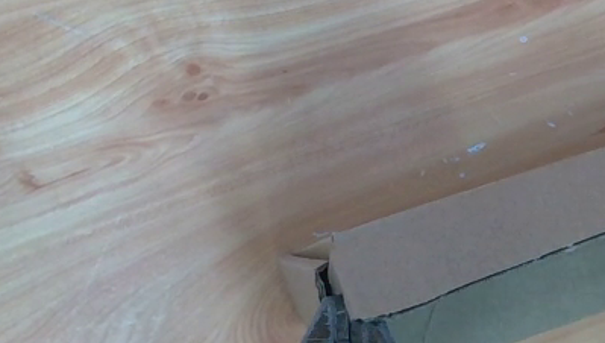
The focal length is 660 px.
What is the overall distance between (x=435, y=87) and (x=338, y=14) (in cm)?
5.2

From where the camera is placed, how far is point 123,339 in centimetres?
26.8

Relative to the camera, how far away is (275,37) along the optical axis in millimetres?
282

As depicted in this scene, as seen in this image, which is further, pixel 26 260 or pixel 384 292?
pixel 26 260

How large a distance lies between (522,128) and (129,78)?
0.558 ft

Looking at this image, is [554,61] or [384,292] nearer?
[384,292]

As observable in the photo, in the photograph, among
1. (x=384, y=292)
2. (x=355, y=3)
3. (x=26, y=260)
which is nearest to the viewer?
(x=384, y=292)

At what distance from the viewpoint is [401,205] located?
0.285 meters

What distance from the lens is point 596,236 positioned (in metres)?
0.141

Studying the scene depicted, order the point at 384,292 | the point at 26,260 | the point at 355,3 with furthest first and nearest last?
the point at 355,3 → the point at 26,260 → the point at 384,292

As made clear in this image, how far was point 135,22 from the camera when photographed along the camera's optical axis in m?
0.276

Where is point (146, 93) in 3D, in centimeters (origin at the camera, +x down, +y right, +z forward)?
(-3.1, -6.2, 27.5)

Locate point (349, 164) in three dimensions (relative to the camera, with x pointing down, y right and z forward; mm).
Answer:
(-3, 21, 283)

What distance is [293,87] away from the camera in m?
0.282

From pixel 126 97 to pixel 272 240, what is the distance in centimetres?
8.2

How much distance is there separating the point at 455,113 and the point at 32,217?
0.594ft

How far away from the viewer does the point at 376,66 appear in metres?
0.286

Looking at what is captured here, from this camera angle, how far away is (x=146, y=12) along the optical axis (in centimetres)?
27.6

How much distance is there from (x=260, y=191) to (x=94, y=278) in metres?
0.075

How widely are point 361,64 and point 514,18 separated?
7.4 centimetres

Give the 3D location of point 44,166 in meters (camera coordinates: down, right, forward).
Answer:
(-0.001, -0.101, 0.269)

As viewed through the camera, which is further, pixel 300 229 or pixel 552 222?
pixel 300 229

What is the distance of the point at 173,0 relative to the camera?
278 millimetres
